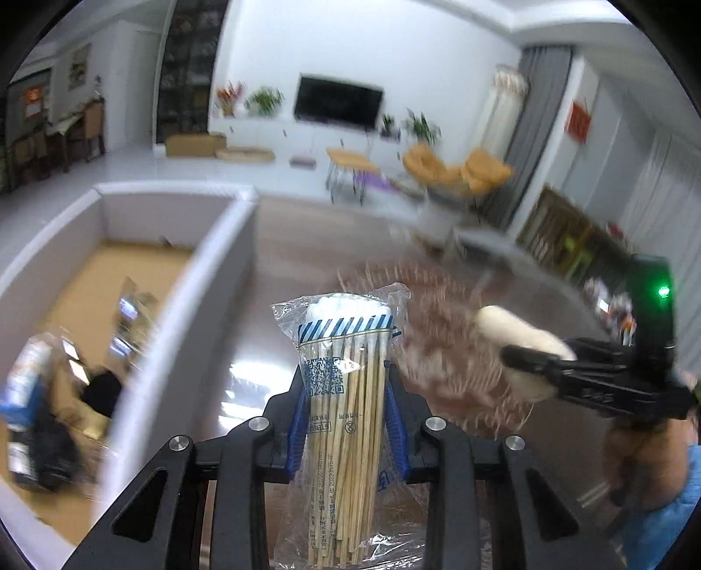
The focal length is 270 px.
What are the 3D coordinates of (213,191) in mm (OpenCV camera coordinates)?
(-183, -158, 326)

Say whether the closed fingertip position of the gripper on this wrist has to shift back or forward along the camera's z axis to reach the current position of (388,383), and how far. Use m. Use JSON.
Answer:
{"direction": "back", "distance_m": 0.034}

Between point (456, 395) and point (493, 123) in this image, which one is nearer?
point (456, 395)

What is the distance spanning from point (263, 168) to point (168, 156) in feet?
3.72

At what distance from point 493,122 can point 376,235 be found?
2697 mm

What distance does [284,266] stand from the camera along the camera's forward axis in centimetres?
37.2

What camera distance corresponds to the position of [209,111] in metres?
2.02

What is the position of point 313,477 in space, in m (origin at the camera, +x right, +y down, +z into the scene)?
(-0.012, 0.065, 0.086)

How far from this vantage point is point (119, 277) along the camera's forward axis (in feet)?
0.92

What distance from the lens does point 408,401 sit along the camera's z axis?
0.09m

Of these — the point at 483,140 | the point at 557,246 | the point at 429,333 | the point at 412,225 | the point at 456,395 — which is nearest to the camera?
the point at 456,395

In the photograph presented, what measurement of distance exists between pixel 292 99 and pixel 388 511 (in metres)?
2.87

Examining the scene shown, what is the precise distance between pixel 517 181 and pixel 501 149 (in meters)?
0.41

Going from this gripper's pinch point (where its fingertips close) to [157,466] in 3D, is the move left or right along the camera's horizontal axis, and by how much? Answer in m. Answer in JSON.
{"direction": "left", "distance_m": 0.048}

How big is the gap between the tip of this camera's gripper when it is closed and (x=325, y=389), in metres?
0.04

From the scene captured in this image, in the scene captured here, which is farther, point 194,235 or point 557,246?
point 557,246

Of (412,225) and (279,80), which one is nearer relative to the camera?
(412,225)

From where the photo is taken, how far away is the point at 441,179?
1642mm

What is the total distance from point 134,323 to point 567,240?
2.48 meters

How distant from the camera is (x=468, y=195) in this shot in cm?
163.4

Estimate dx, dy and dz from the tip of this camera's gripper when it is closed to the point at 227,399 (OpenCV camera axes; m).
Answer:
(-0.105, 0.052, 0.088)

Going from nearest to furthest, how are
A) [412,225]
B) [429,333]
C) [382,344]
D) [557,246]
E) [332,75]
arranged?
[382,344]
[429,333]
[412,225]
[557,246]
[332,75]

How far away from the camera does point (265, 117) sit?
2.10 m

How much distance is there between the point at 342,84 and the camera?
1950mm

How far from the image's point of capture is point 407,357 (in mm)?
301

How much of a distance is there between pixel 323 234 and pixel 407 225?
0.21 metres

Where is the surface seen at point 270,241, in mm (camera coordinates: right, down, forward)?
(-115, -98, 410)
